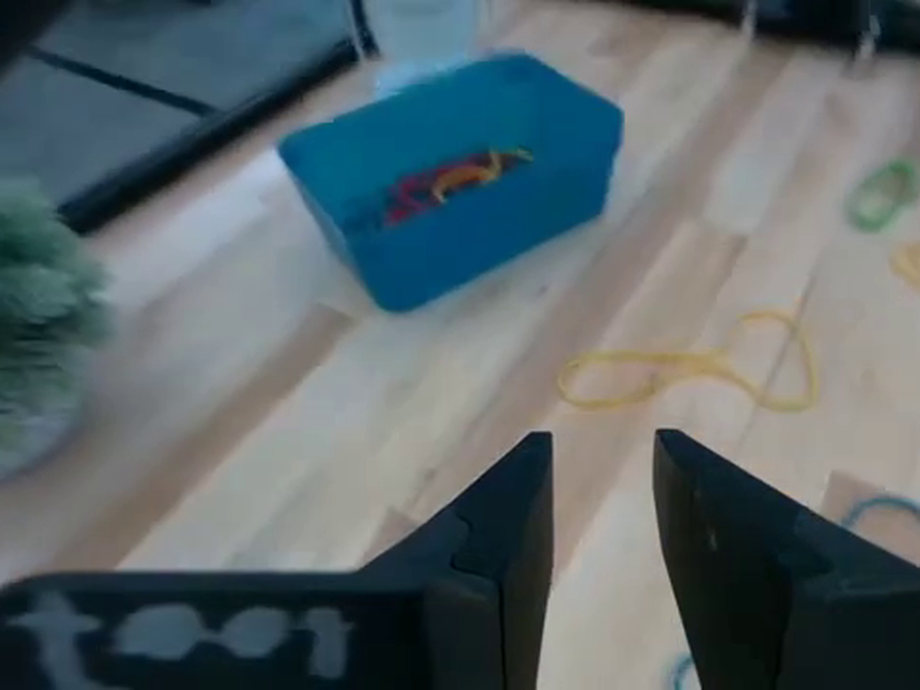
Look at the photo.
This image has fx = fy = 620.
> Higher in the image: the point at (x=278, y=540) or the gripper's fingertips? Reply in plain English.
The gripper's fingertips are higher in the image.
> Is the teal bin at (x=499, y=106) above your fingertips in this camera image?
Yes.
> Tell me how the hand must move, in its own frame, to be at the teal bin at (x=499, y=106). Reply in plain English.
You'd move 50 mm left, 69 mm up and 378 mm forward.
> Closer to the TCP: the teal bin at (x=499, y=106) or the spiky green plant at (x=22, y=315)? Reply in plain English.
The answer is the spiky green plant.
